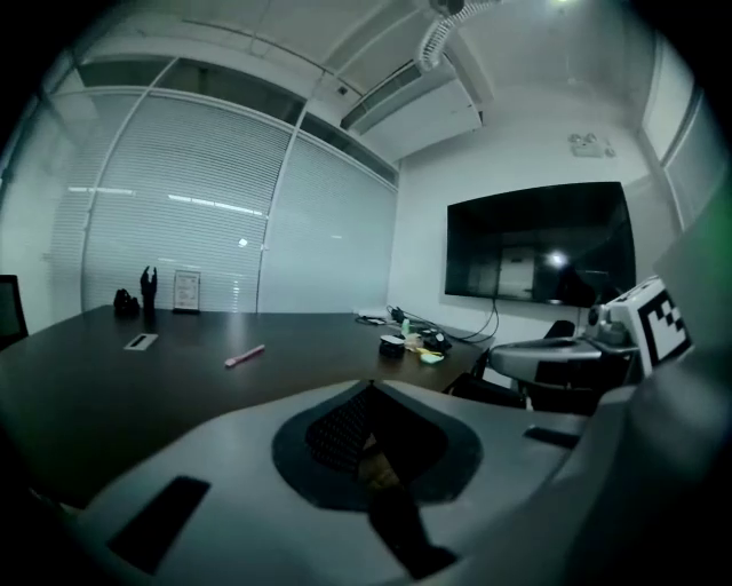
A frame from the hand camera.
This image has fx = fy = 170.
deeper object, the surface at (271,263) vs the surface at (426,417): The surface at (271,263).
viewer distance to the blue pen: No blue pen visible.
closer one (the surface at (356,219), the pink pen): The pink pen.
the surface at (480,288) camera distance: 106.7 cm.
